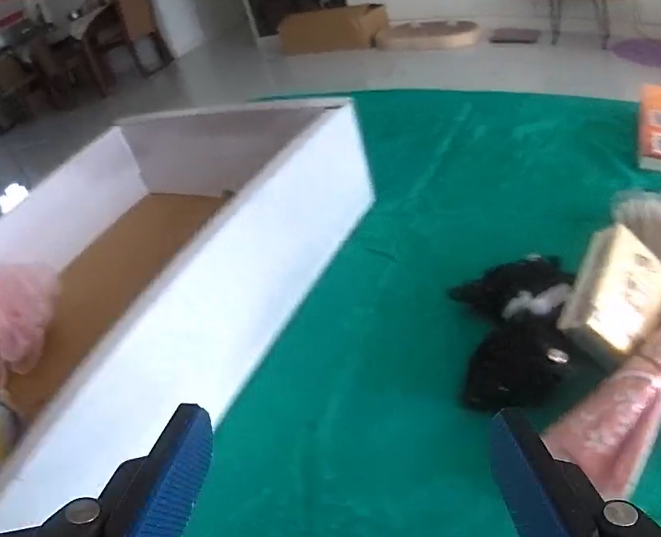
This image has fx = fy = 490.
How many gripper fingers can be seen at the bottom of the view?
Two fingers.
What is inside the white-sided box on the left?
A fluffy pink mesh-like puff is inside the white-sided box.
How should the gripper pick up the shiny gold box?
Grip opposite sides gently, without crushing it.
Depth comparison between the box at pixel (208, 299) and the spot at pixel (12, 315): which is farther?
The spot at pixel (12, 315).
